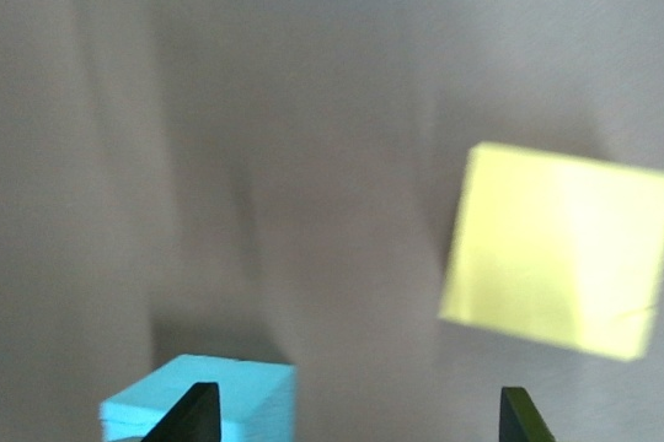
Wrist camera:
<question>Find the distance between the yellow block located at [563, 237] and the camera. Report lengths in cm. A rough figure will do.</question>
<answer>15 centimetres</answer>
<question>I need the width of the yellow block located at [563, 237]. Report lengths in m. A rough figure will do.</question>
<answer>0.06 metres</answer>
